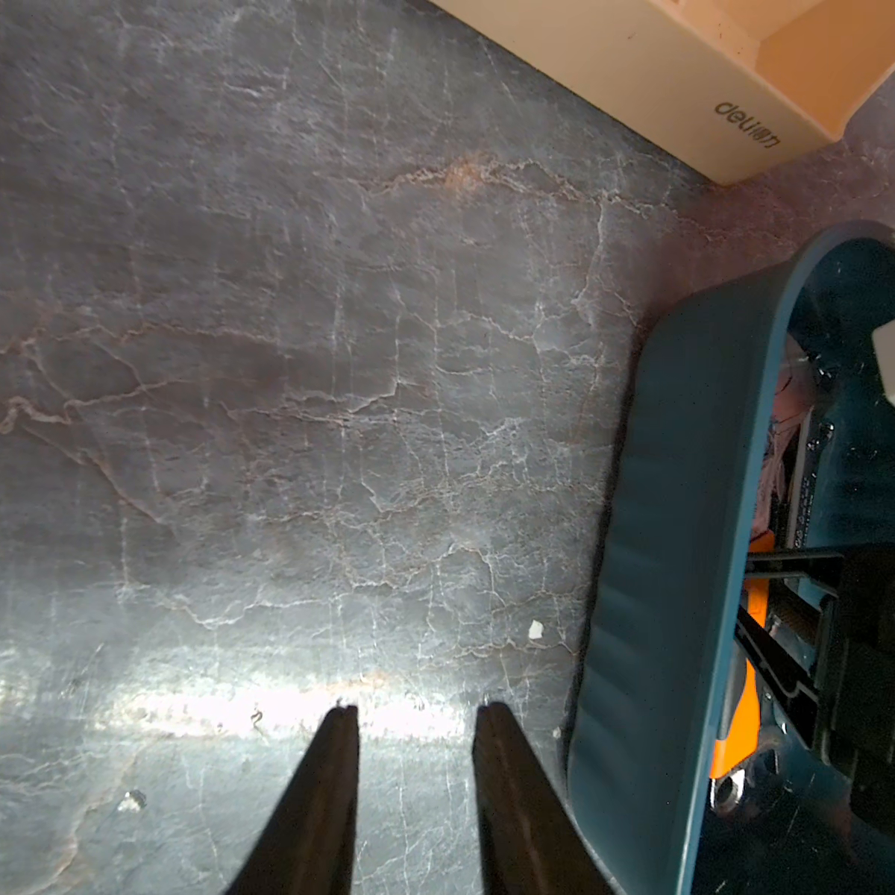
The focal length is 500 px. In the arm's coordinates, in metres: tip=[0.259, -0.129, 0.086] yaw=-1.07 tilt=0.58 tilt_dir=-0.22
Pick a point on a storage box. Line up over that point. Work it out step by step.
Storage box: at (738, 82)
Spot straight below the gripper: (326, 596)
Error right in the image ~ 0.129 m
Error up in the image ~ 0.159 m
Image right, in the arm's axes = (cos(yaw), sin(yaw)) = (cos(-1.07), sin(-1.07)) = (0.480, -0.877)
Image up, in the arm's axes = (-sin(yaw), cos(yaw)) = (0.877, 0.480)
Move = error right * image right + error up * image up = 0.129 * (0.480, -0.877) + 0.159 * (0.877, 0.480) = (0.201, -0.037) m
Goal = tip + move = (0.259, -0.129) + (0.201, -0.037) = (0.460, -0.166) m
Distance to move = sqrt(0.201**2 + (-0.037)**2) = 0.204 m
Lined up to begin with (within 0.02 m)? 0.204 >= 0.02, so no
